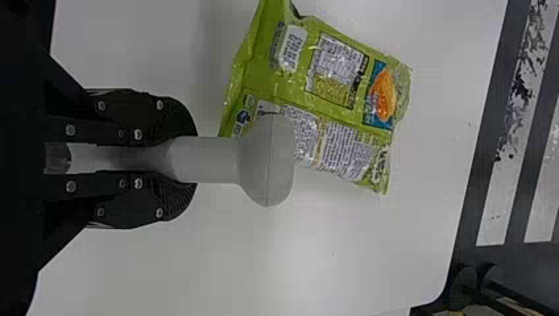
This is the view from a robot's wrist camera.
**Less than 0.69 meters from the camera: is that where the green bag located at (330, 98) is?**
yes

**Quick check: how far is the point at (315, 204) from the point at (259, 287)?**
0.118 meters

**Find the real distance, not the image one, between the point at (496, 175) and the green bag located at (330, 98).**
2.282 meters

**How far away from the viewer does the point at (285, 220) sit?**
0.338 meters

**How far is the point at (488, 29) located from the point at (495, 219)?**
2.146 meters

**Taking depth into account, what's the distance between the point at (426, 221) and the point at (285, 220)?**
0.266 meters

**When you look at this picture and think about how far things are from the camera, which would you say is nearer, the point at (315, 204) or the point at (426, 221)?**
the point at (315, 204)

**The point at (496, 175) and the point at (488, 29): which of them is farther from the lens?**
the point at (496, 175)

